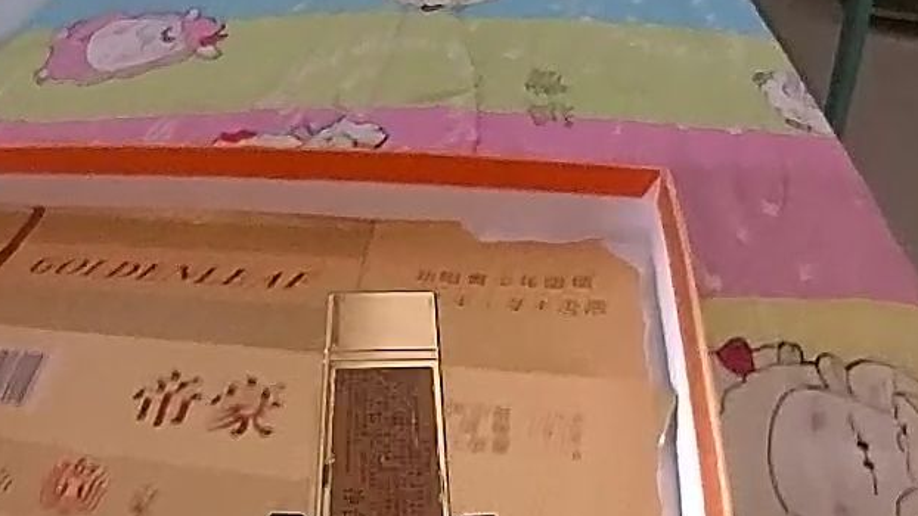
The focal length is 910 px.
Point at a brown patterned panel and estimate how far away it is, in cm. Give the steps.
Location: (382, 462)
Opposite edges: (332, 484), (442, 484)
Size in pixels = 442 - 332 = 110 px
Real size ≈ 1.5 cm
Distance from the camera = focal length * real size / size in pixels = 910 * 1.5 / 110 = 12.4 cm
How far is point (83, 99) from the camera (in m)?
0.473
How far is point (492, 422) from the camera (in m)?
0.275
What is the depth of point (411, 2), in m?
0.554
